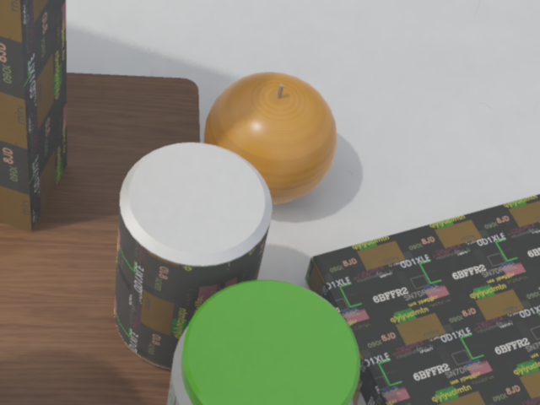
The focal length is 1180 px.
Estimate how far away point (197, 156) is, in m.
0.584
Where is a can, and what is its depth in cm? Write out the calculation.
Pixel: (184, 240)
Edge pixels: (117, 252), (261, 260)
Apparent span = √((261 - 117)² + (260 - 252)²) = 144 px
Physical span ≈ 7.1 cm
Depth = focal length × physical span / apparent span = 1180 × 7.1 / 144 = 58.2 cm
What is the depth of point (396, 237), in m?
0.680
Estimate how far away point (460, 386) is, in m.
0.627
